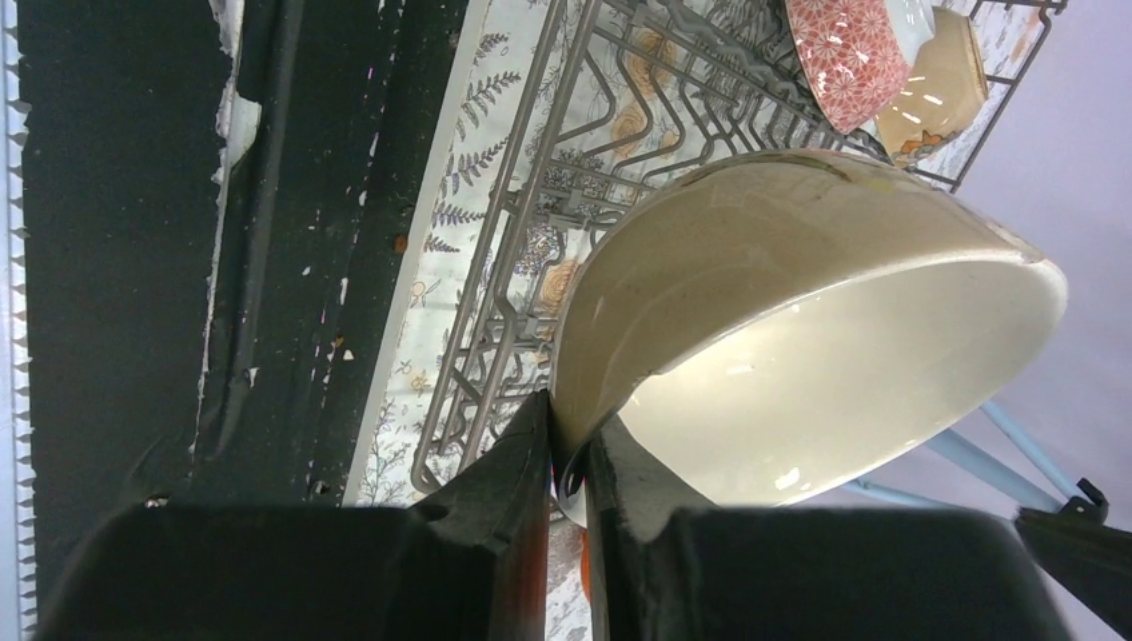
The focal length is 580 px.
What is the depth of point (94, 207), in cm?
20.9
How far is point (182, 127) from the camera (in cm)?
21.3
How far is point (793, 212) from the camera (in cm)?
10.9
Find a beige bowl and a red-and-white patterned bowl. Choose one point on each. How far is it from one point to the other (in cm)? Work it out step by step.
Beige bowl: at (744, 283), depth ≈ 10.0 cm
Red-and-white patterned bowl: at (855, 66), depth ≈ 31.6 cm
Gap across the image ≈ 18.6 cm
Depth gap = 31.6 − 10.0 = 21.6 cm
Distance = √(gap across the image² + depth gap²) = √(18.6² + 21.6²) = 28.5 cm
